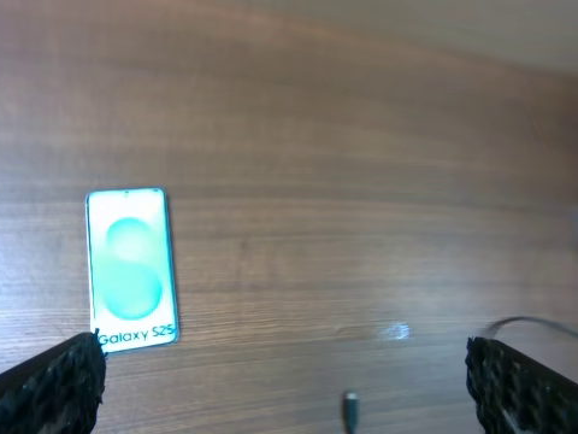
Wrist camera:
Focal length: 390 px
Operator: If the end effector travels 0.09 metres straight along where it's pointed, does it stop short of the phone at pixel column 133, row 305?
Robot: yes
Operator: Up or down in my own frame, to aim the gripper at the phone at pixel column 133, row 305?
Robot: down
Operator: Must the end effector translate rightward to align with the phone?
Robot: no
